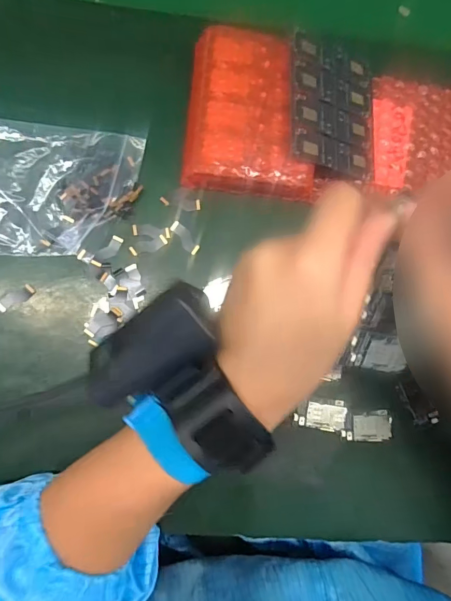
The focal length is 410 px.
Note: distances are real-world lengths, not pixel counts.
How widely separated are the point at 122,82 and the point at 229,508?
1.055 feet

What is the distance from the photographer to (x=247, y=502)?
27.9 cm

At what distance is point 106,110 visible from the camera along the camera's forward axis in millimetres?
310

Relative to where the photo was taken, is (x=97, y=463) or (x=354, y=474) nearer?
(x=97, y=463)

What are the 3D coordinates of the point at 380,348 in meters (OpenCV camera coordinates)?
(0.093, 0.029, 0.244)

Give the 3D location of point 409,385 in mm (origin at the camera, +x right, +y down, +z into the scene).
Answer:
(138, 64, 307)

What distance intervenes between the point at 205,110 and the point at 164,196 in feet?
0.221

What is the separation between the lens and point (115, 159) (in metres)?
0.298

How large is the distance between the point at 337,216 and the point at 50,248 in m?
0.206

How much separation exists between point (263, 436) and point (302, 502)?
0.124m

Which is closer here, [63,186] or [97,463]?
[97,463]

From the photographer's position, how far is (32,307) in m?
0.290

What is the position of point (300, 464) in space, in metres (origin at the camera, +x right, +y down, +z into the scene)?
(0.054, 0.119, 0.294)

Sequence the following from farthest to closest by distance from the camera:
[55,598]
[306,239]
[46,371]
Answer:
[46,371] → [55,598] → [306,239]

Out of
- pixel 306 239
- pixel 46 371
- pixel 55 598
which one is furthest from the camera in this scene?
pixel 46 371

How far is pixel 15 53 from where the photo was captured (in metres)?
0.308

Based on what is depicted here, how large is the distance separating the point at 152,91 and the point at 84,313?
0.584ft

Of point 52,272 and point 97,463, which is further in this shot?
point 52,272

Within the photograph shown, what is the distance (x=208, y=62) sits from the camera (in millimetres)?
296

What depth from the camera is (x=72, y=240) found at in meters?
0.290

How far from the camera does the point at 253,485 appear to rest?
0.927 ft

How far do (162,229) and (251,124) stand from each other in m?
0.099

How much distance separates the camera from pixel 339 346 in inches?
7.83
